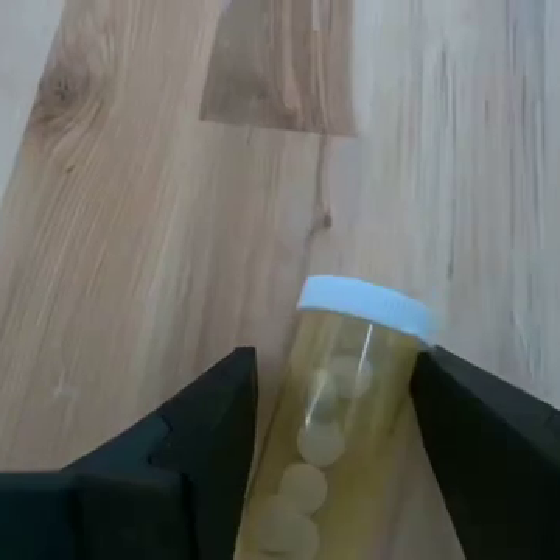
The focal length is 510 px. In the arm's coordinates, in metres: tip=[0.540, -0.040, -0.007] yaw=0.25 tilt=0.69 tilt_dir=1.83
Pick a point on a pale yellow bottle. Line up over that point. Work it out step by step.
Pale yellow bottle: pixel (316, 504)
Where the gripper would land: (338, 367)
Gap right in the picture ≈ -0.006 m
Gap up in the picture ≈ -0.026 m
Picture right, in the arm's axes = (cos(yaw), sin(yaw)) = (cos(0.25), sin(0.25)) = (0.969, 0.247)
Picture up, in the arm's axes = (-sin(yaw), cos(yaw)) = (-0.247, 0.969)
Move = gap right · picture right + gap up · picture up = -0.006 · (0.969, 0.247) + (-0.026) · (-0.247, 0.969) = (0.001, -0.027) m
Target = tip + move = (0.540, -0.040) + (0.001, -0.027) = (0.541, -0.067) m
Length of the move = √(0.001² + (-0.027)²) = 0.027 m
Lined up already (within 0.02 m)? 0.027 ≥ 0.02, so no
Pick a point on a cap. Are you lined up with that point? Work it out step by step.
Cap: pixel (336, 294)
Where the gripper would land: (338, 367)
Gap right in the picture ≈ -0.001 m
Gap up in the picture ≈ 0.012 m
Picture right, in the arm's axes = (cos(yaw), sin(yaw)) = (cos(0.25), sin(0.25)) = (0.969, 0.247)
Picture up, in the arm's axes = (-sin(yaw), cos(yaw)) = (-0.247, 0.969)
Move = gap right · picture right + gap up · picture up = -0.001 · (0.969, 0.247) + 0.012 · (-0.247, 0.969) = (-0.004, 0.011) m
Target = tip + move = (0.540, -0.040) + (-0.004, 0.011) = (0.536, -0.029) m
Length of the move = √((-0.004)² + 0.011²) = 0.012 m
Lined up (within 0.02 m)? 0.012 < 0.02, so yes
